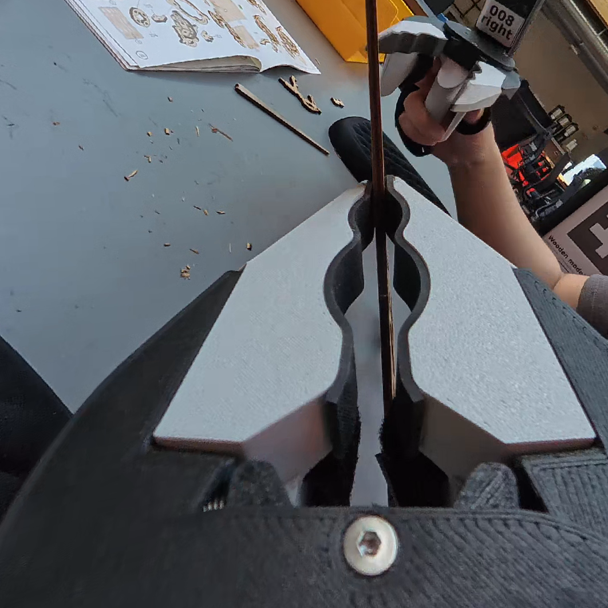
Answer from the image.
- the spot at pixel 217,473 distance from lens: 6.9 cm.
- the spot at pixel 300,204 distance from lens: 31.5 cm.
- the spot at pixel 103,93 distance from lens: 23.6 cm.
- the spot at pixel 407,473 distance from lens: 24.1 cm.
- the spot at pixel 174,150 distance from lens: 25.2 cm.
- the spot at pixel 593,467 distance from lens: 6.0 cm.
